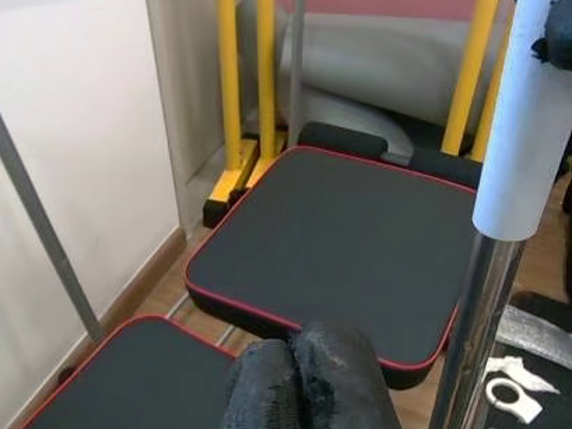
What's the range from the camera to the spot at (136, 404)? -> About 494 mm.
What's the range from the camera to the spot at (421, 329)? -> About 574 mm.
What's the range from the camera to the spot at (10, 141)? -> About 629 mm.
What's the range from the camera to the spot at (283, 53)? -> About 1273 mm.
